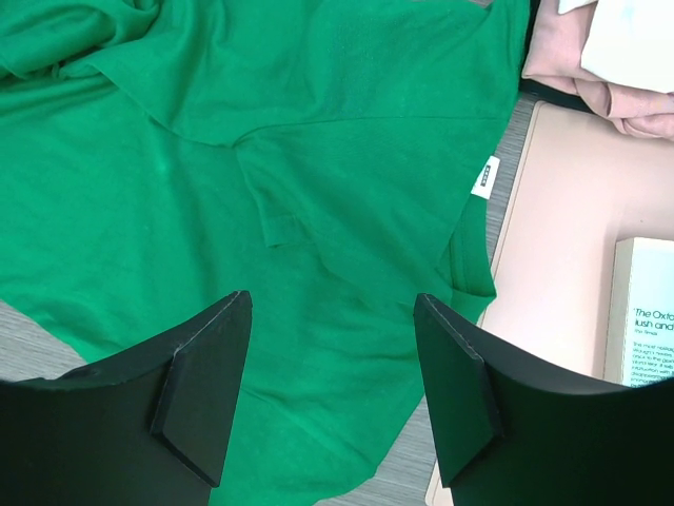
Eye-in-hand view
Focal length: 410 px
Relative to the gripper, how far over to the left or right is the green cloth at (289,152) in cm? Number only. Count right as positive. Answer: -3.3
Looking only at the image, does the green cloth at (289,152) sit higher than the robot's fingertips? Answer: yes
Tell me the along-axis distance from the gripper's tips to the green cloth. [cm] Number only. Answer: 15.7
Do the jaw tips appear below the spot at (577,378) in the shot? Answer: no
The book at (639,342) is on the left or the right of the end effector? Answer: right
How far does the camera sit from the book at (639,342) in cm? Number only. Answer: 26.2
